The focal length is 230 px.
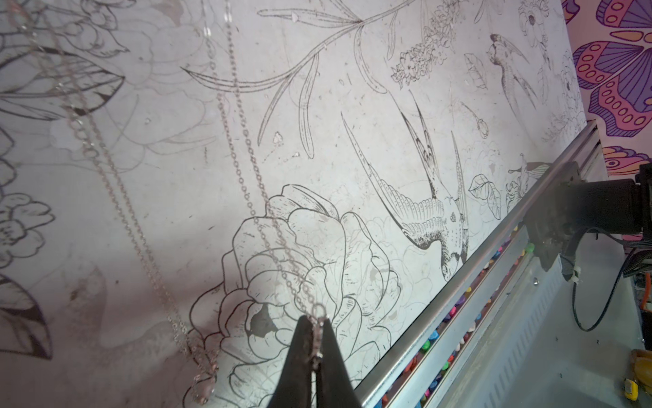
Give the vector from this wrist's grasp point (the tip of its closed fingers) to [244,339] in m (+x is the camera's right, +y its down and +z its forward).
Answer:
(-0.037, 0.017, 0.023)

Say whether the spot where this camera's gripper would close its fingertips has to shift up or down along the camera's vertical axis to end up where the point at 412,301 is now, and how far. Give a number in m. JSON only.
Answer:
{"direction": "down", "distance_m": 0.025}

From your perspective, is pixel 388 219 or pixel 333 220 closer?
pixel 333 220

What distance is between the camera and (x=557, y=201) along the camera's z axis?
0.957 ft

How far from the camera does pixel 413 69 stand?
0.651 ft

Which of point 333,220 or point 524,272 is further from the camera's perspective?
point 524,272

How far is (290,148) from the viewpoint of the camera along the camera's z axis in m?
0.14

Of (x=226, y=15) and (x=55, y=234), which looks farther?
(x=226, y=15)

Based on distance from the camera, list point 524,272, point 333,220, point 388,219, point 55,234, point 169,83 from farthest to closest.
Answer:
point 524,272, point 388,219, point 333,220, point 169,83, point 55,234

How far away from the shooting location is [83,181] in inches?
3.63

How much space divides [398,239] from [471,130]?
0.15 meters

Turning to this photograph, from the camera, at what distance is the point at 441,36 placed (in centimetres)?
22.3

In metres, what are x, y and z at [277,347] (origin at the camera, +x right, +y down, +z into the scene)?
(-0.021, 0.076, 0.126)

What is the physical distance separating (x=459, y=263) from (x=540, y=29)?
1.310 feet

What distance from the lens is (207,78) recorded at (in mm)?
118

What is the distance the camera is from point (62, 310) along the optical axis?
8.7 centimetres

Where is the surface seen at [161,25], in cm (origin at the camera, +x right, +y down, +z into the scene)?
(-7.3, -7.8, 10.9)

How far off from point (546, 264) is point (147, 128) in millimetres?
418

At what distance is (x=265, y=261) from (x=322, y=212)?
0.04 m

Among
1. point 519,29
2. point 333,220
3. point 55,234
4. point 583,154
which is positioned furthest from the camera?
point 583,154

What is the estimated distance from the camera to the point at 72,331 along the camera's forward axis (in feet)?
0.29

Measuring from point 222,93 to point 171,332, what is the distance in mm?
111

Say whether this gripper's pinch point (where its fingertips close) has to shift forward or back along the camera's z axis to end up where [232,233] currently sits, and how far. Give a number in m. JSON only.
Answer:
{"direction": "forward", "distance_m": 0.023}

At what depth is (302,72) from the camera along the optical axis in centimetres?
14.5

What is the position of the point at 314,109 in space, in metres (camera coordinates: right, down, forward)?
(-0.001, -0.054, 0.147)

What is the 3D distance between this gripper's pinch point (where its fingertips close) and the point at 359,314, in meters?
0.07

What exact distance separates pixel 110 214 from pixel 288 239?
0.266 feet
